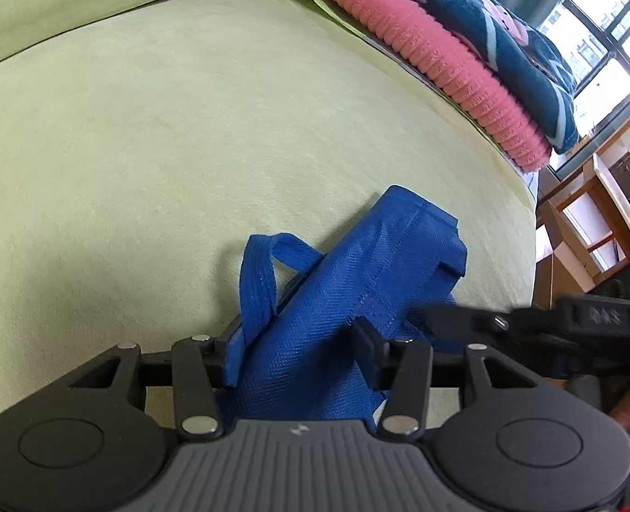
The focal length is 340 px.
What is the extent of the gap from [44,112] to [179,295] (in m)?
0.180

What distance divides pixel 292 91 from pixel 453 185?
0.184 metres

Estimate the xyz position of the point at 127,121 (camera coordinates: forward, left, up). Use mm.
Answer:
(204, 132, 95)

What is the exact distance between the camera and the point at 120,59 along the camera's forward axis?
0.755 feet

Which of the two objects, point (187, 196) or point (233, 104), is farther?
point (233, 104)

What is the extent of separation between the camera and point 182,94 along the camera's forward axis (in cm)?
23.6

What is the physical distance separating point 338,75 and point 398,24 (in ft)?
0.590

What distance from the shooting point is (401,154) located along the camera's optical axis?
31.1cm

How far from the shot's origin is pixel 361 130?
0.995 feet

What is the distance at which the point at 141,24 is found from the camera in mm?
265

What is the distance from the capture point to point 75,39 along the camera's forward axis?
22.1cm

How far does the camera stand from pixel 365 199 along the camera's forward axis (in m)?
0.257

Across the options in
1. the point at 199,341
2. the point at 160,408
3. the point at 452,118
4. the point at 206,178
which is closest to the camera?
the point at 199,341

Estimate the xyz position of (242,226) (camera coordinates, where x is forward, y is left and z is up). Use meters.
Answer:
(0.202, 0.044, 0.018)

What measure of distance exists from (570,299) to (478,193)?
0.212 m

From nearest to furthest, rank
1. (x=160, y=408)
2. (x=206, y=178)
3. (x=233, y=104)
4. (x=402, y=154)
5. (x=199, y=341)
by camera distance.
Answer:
(x=199, y=341), (x=160, y=408), (x=206, y=178), (x=233, y=104), (x=402, y=154)

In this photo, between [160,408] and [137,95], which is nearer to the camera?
[160,408]

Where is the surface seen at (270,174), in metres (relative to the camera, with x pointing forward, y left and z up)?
(0.232, 0.030, 0.056)

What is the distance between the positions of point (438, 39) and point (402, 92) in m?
0.121

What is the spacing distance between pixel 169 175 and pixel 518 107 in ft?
1.565

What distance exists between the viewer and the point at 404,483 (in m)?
0.047

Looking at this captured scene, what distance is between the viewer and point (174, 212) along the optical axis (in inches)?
7.41

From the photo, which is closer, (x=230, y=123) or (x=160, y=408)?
(x=160, y=408)
